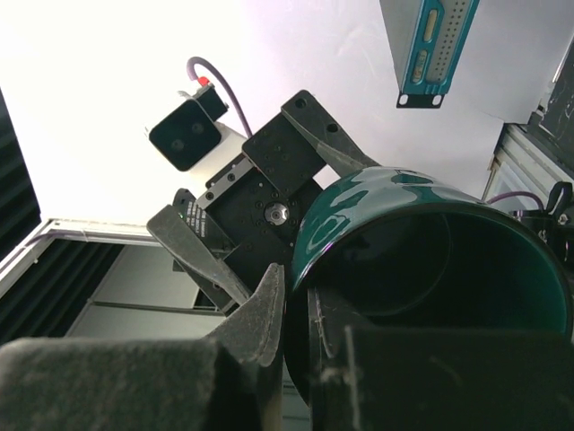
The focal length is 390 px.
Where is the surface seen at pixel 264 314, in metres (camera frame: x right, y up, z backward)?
(-0.005, -0.023, -0.091)

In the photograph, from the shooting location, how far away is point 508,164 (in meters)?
0.690

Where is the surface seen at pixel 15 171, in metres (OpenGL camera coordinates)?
(-1.644, 0.269, -2.417)

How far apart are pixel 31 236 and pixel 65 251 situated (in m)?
2.535

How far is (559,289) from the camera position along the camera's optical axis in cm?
11.9

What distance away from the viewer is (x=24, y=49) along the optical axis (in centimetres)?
68.0

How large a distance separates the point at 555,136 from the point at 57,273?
3.240 m

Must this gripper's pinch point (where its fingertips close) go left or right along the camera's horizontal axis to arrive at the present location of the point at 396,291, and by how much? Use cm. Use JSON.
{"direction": "right", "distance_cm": 5.6}

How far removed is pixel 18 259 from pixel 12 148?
200.0 cm

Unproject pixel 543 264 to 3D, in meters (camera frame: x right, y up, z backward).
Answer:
(0.085, -0.016, -0.124)

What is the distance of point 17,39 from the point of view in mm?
671

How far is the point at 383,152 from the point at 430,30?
0.455 m

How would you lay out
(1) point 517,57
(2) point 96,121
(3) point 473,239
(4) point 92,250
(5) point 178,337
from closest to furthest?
(3) point 473,239, (1) point 517,57, (2) point 96,121, (5) point 178,337, (4) point 92,250

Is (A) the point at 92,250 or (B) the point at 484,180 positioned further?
(A) the point at 92,250

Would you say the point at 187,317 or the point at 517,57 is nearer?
the point at 517,57

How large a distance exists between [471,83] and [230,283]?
24.70 inches

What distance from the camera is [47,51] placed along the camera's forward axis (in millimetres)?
679

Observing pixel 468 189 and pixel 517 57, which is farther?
pixel 468 189

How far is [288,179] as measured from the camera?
265 millimetres

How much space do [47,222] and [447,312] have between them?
90.3 cm

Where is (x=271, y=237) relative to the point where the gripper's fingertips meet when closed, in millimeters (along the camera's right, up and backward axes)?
(-9, 4, -116)

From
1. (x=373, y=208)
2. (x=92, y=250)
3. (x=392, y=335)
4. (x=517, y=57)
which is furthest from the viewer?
(x=92, y=250)

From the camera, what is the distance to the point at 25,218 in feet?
8.339

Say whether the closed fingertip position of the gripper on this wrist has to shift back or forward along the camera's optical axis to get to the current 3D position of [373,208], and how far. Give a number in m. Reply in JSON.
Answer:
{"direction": "back", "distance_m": 0.031}

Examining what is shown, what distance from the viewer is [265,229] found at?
0.267 metres

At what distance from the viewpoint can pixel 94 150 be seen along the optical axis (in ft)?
2.575

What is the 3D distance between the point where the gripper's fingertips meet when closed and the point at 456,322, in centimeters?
8.6
